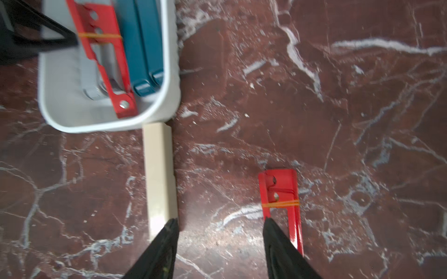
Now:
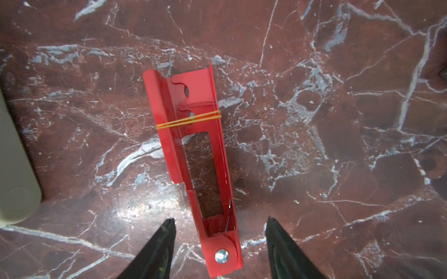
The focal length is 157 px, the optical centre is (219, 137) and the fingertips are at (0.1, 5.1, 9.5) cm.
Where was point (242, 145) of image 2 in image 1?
[308, 222]
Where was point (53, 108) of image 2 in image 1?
[195, 177]
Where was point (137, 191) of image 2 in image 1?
[233, 238]
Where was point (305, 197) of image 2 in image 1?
[358, 273]
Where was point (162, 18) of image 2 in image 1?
[263, 136]
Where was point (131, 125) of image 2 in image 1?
[237, 195]
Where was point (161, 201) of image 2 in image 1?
[248, 249]
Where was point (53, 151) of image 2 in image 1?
[190, 202]
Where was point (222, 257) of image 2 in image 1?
out of view
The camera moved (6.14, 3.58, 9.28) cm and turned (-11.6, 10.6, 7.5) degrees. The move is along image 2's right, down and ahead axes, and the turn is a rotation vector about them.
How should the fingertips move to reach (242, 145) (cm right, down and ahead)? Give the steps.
Match in image 1: (308, 222)
Lens distortion: small
Without the rotation = (308, 222) rotated by (11.6, -10.6, -7.5) degrees = (275, 171)
Parallax in x = 275 - 242 = 33 px
Pixels from centre = 275 - 219 = 56 px
Depth = (focal length * move right - pixels from centre * move ahead) / parallax = (157 * 6.14 - 56 * 9.28) / 33 = (963.98 - 519.68) / 33 = 444.3 / 33 = 13.5 cm
Right of the camera = (x - centre x) * depth / focal length = (242 - 219) * 13.5 / 157 = 2.0 cm
Down from the camera = (y - centre y) * depth / focal length = (145 - 137) * 13.5 / 157 = 0.7 cm
Offset = (right, down, depth) - fingertips = (2.0, 0.7, 13.5) - (0.1, 5.1, 9.5) = (1.9, -4.4, 4.0) cm
Between the fingers? no
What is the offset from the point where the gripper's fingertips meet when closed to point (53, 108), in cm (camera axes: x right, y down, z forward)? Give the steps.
Match in image 1: (195, 177)
Lens distortion: small
Without the rotation = (195, 177) rotated by (11.6, -10.6, -7.5) degrees = (169, 150)
Parallax in x = 169 - 53 = 116 px
Pixels from centre = 169 - 219 = -50 px
Depth = (focal length * move right - pixels from centre * move ahead) / parallax = (157 * 6.14 - (-50) * 9.28) / 116 = (963.98 - (-464)) / 116 = 1427.98 / 116 = 12.3 cm
Right of the camera ≈ -13.1 cm
Down from the camera ≈ -2.1 cm
Offset = (right, down, depth) - fingertips = (-13.1, -2.1, 12.3) - (0.1, 5.1, 9.5) = (-13.2, -7.2, 2.8) cm
Between the fingers? no
